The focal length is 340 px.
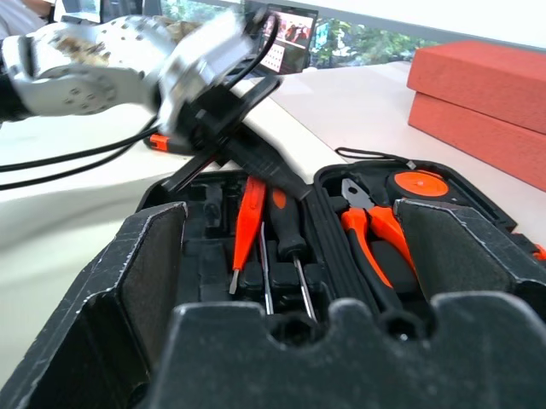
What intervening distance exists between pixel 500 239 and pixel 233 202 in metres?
0.24

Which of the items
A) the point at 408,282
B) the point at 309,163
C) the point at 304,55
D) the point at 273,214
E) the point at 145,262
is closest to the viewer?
the point at 145,262

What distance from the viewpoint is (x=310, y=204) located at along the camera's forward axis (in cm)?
28.0

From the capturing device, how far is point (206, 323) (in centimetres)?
5.0

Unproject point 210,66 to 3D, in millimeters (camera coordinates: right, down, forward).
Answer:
(-35, -83, 207)

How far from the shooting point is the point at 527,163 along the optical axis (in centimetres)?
34.5

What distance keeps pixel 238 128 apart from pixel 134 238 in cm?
20.1

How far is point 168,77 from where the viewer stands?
8.78 inches

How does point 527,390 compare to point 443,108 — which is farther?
point 443,108

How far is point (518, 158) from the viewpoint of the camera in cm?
35.1

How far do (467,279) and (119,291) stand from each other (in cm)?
6.7

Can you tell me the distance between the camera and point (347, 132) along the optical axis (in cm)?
47.4

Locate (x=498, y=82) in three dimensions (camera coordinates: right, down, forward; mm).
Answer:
(241, -126, 351)

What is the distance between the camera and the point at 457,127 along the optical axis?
1.324ft

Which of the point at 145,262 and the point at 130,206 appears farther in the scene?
the point at 130,206

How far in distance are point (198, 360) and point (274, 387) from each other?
11 mm

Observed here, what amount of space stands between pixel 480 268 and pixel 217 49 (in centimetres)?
18.8

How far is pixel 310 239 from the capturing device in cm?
25.5

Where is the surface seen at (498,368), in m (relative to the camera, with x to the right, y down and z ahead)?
(0.029, 0.021, 0.043)

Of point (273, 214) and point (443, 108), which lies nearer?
point (273, 214)

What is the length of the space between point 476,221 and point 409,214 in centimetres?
2.2

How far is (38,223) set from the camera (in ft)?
0.98

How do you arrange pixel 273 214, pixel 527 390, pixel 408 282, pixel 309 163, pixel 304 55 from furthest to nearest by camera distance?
pixel 304 55, pixel 309 163, pixel 273 214, pixel 408 282, pixel 527 390
